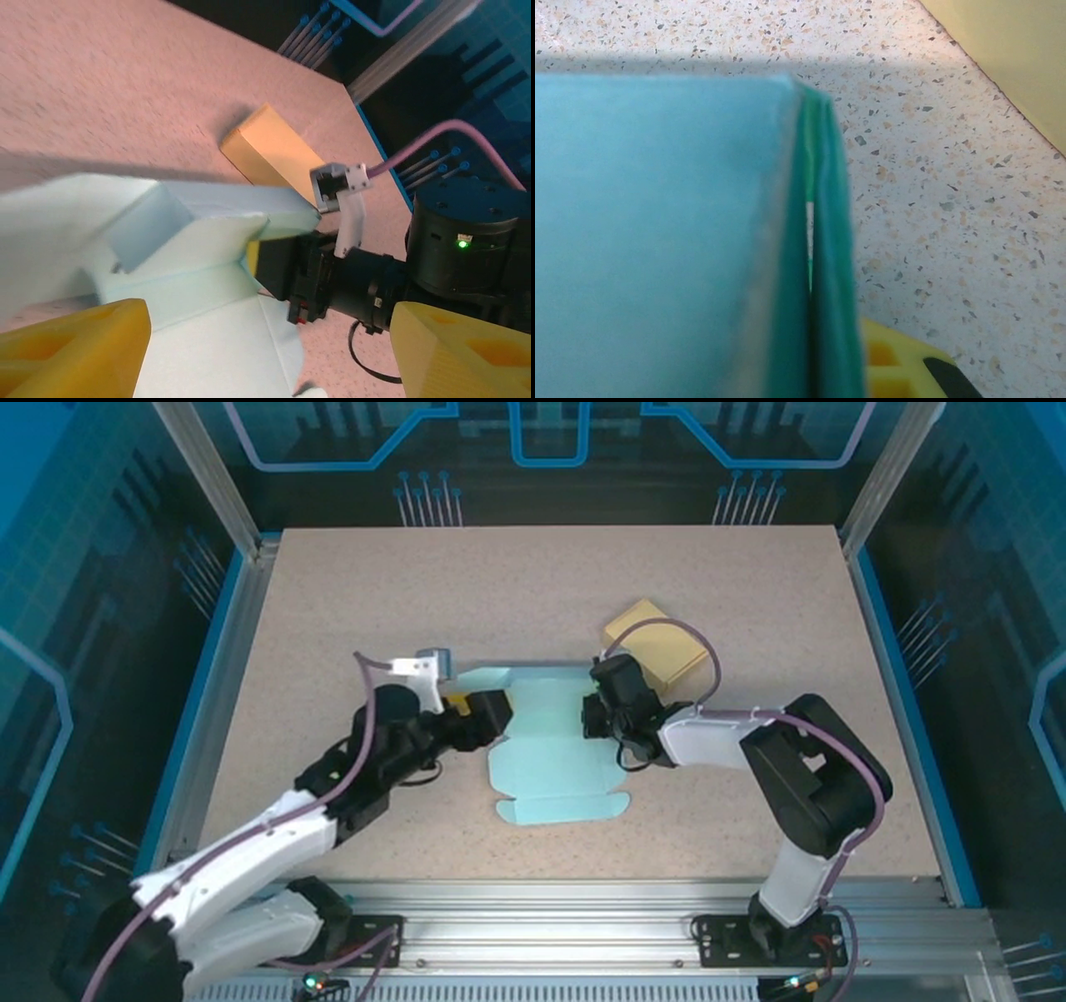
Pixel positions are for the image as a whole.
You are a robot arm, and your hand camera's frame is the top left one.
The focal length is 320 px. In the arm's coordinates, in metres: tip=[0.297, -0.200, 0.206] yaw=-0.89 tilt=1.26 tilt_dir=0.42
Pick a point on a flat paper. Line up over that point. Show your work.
Flat paper: pixel (215, 348)
Where the gripper would land: (90, 397)
Offset right in the picture: about 0.087 m
Offset up in the picture: about 0.044 m
Picture right, in the arm's axes = (cos(yaw), sin(yaw)) = (cos(-0.89), sin(-0.89)) = (0.629, -0.777)
Picture up, in the arm's axes = (-sin(yaw), cos(yaw)) = (0.777, 0.629)
Move = offset right * picture right + offset up * picture up = 0.087 * (0.629, -0.777) + 0.044 * (0.777, 0.629) = (0.089, -0.040) m
New position = tip + move = (0.297, -0.200) + (0.089, -0.040) = (0.386, -0.240) m
Length of the move = sqrt(0.089^2 + (-0.040)^2) = 0.098 m
Lined up before moving (within 0.02 m)? 0.098 >= 0.02, so no
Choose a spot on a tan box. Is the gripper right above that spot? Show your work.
Tan box: pixel (270, 154)
Where the gripper would land: (90, 397)
Offset right in the picture: about 0.112 m
Offset up in the picture: about 0.271 m
Picture right, in the arm's axes = (cos(yaw), sin(yaw)) = (cos(-0.89), sin(-0.89)) = (0.629, -0.777)
Picture up, in the arm's axes = (-sin(yaw), cos(yaw)) = (0.777, 0.629)
Move = offset right * picture right + offset up * picture up = 0.112 * (0.629, -0.777) + 0.271 * (0.777, 0.629) = (0.281, 0.083) m
New position = tip + move = (0.297, -0.200) + (0.281, 0.083) = (0.578, -0.117) m
Length of the move = sqrt(0.281^2 + 0.083^2) = 0.293 m
Lined up (within 0.02 m)? 0.293 >= 0.02, so no
